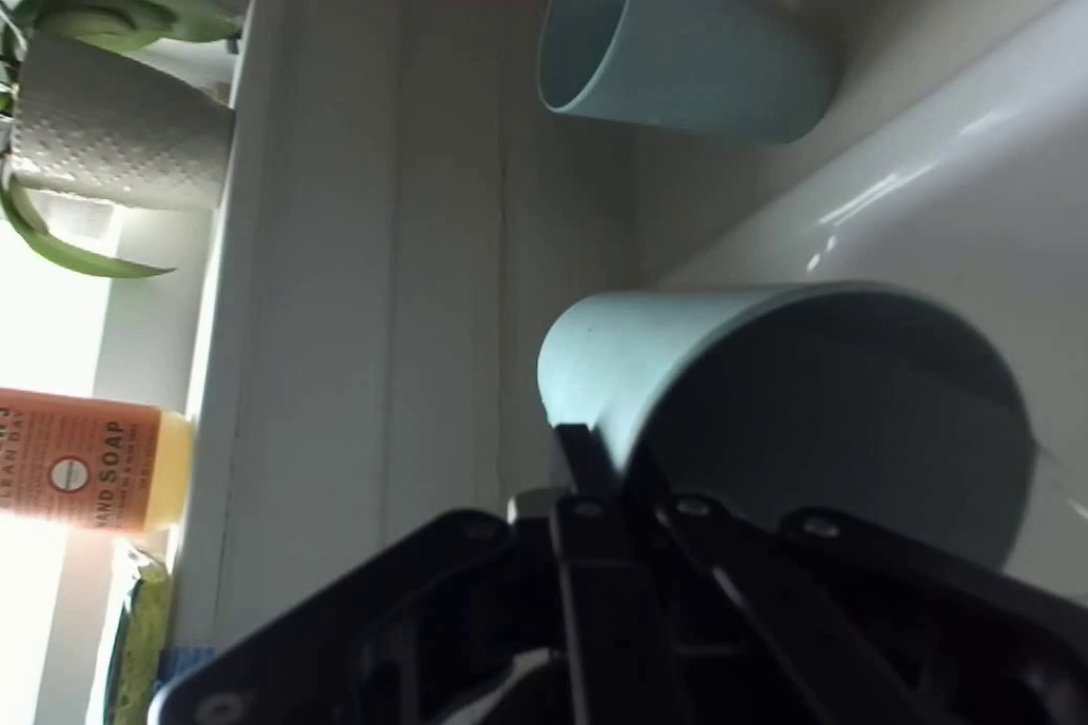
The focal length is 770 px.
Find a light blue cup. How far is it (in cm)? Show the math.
Position in the image: (708, 66)
Opposite edges: (541, 42), (837, 80)
Apparent span = sqrt((837 - 541)^2 + (80 - 42)^2) = 298 px
Physical span: about 14.6 cm
Distance from the camera = focal length * physical span / apparent span = 770 * 14.6 / 298 = 37.7 cm
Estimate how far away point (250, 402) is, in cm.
41.6
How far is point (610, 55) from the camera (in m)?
0.339
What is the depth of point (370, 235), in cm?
48.2
